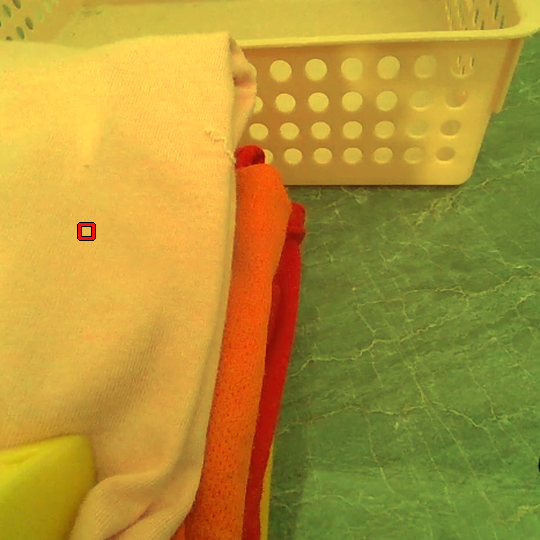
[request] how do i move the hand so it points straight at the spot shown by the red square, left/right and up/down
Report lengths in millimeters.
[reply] Shift it 48 millimetres to the left and 40 millimetres up.
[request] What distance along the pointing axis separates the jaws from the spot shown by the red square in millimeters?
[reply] Approx. 18 millimetres.
